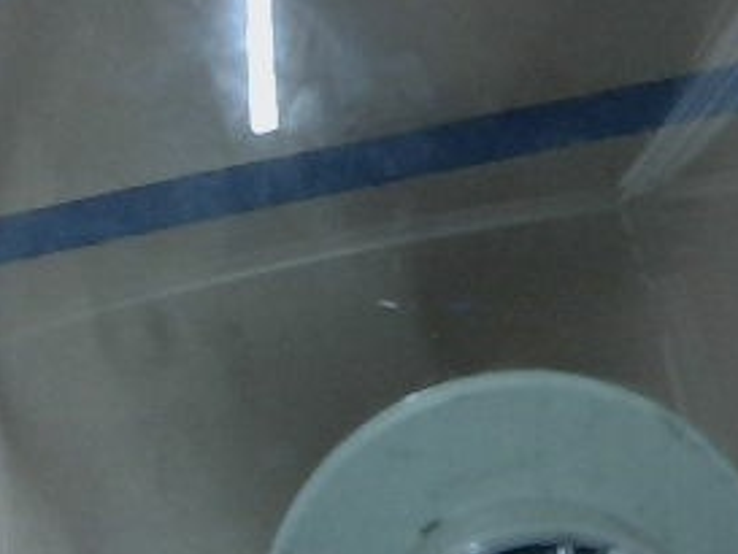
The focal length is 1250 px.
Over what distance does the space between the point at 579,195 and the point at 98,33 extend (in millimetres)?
105

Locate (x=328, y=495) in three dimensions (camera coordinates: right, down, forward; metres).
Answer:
(-0.005, 0.029, 0.168)

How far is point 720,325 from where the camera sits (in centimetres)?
26.5

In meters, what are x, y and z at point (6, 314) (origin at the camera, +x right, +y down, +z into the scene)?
(-0.076, 0.008, 0.268)

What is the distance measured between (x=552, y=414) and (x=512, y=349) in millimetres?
98

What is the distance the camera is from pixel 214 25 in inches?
10.11

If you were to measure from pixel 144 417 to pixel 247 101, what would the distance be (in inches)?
2.79

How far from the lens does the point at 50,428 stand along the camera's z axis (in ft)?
0.894

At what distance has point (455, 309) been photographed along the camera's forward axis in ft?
0.872

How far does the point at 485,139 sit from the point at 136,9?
0.077 metres

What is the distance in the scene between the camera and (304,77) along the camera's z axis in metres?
0.258

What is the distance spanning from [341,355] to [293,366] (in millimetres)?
11

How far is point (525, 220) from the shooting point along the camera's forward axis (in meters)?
0.262

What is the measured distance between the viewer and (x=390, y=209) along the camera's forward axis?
0.263m

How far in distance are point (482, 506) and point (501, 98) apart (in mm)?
117

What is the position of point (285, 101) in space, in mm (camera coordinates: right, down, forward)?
(-17, -37, 259)

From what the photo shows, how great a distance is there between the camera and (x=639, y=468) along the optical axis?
16.7cm

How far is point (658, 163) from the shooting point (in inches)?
10.22
